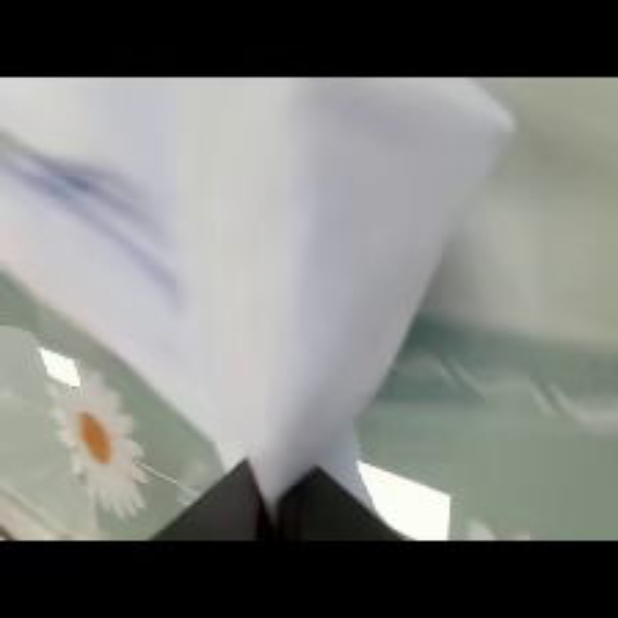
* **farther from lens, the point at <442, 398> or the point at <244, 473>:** The point at <442, 398>
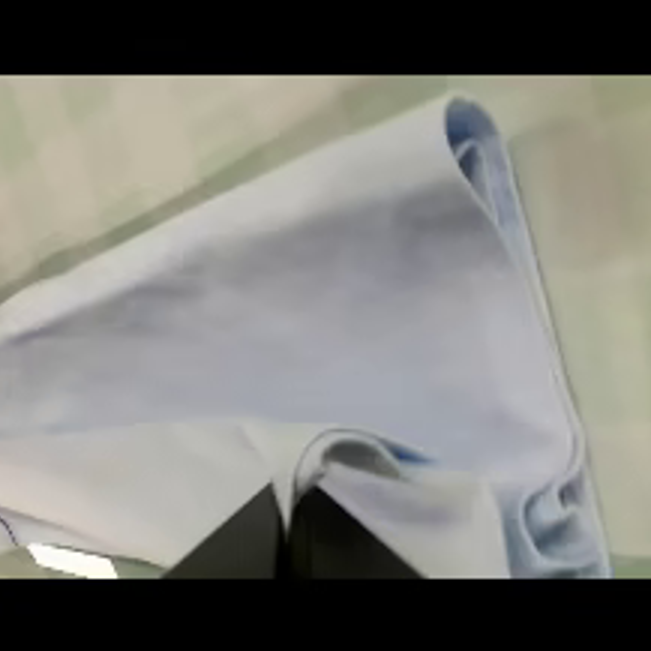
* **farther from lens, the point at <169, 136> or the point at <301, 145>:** The point at <169, 136>
